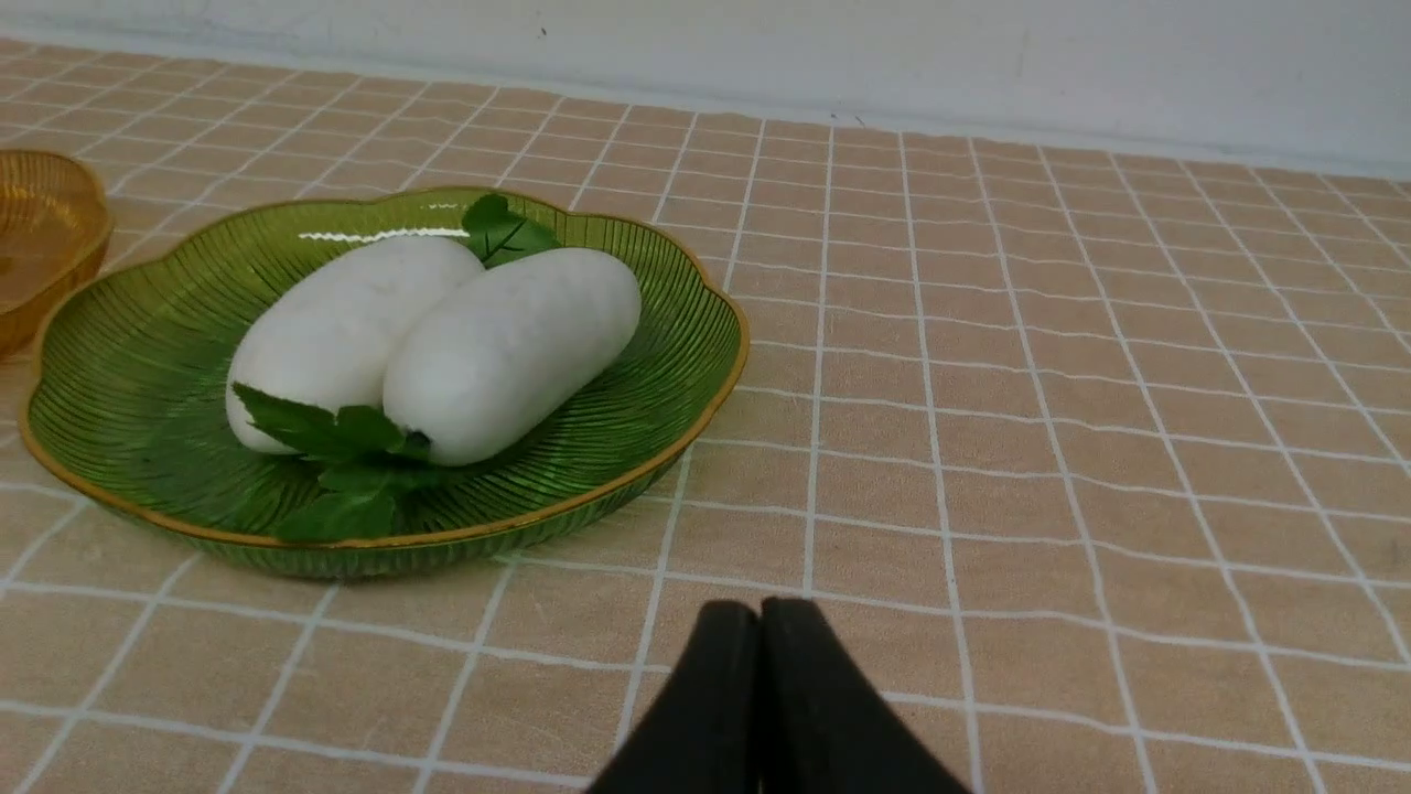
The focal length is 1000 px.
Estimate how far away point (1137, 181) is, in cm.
56.1
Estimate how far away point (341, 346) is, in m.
0.323
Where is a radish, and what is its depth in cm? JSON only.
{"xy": [531, 326], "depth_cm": 32.9}
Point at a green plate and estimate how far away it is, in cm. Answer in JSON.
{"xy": [125, 431], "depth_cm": 33.6}
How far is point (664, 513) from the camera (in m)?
0.331
